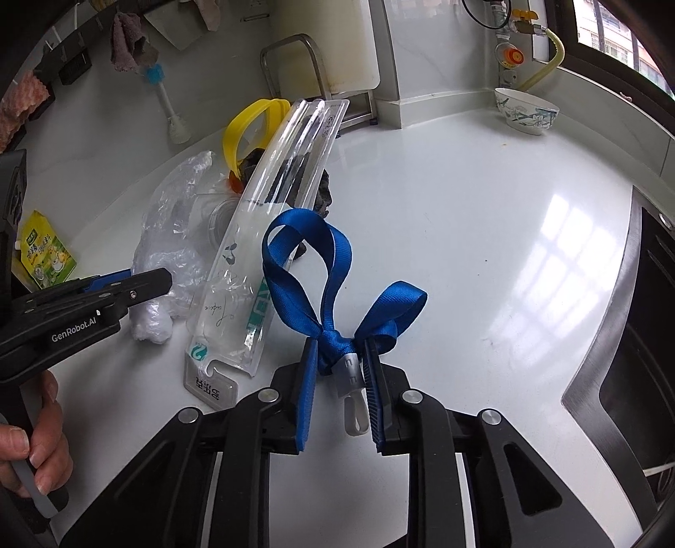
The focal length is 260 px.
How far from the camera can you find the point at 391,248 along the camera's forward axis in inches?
7.08

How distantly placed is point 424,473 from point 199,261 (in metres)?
0.180

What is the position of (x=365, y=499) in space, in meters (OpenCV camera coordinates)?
(0.013, 0.100, 0.092)

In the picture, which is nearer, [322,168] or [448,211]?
[322,168]

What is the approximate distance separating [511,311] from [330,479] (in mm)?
138

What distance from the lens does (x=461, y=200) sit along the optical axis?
19.9 centimetres

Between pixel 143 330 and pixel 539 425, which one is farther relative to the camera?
pixel 143 330

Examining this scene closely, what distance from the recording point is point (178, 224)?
0.150 meters

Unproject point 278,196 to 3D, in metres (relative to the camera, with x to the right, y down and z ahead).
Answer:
(-0.040, -0.060, 0.162)

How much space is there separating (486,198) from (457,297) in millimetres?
116

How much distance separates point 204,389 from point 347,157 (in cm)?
27.5

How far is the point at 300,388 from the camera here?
8.2cm

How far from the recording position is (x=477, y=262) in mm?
159

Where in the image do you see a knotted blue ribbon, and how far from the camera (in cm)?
(304,270), 18.2 cm

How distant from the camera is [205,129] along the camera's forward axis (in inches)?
15.00

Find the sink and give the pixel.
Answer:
(633, 380)

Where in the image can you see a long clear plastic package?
(242, 246)

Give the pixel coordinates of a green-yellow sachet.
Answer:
(44, 253)

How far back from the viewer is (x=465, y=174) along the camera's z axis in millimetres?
223

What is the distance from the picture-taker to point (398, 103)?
0.945 feet

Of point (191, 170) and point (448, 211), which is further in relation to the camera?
point (448, 211)

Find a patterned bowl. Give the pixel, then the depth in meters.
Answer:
(527, 112), 0.238 meters
